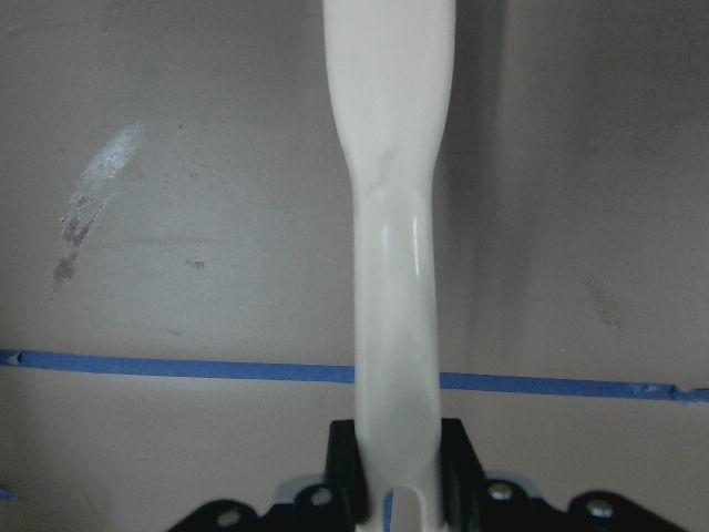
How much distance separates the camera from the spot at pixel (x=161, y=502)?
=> 295 mm
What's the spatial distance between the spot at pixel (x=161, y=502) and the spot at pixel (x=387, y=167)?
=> 252 mm
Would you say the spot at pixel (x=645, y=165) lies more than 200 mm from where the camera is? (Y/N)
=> Y
